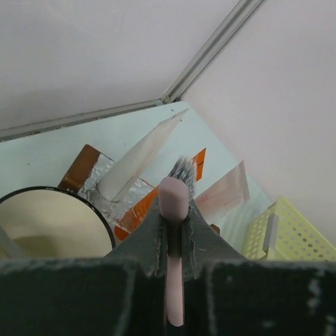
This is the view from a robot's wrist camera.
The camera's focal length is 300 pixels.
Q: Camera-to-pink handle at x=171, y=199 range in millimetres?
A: The pink handle at x=171, y=199 sits 104 mm from the camera.
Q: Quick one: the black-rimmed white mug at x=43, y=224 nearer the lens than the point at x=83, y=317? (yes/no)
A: no
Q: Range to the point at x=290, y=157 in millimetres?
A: The point at x=290, y=157 has a depth from the camera of 635 mm.
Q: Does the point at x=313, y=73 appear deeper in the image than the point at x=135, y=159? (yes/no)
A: yes
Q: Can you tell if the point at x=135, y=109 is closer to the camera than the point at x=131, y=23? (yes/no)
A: no
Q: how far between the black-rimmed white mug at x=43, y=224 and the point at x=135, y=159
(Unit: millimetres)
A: The point at x=135, y=159 lies at a distance from the black-rimmed white mug at x=43, y=224 of about 94 mm.
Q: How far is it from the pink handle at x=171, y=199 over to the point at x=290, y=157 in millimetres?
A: The vector from the pink handle at x=171, y=199 to the point at x=290, y=157 has a length of 594 mm.
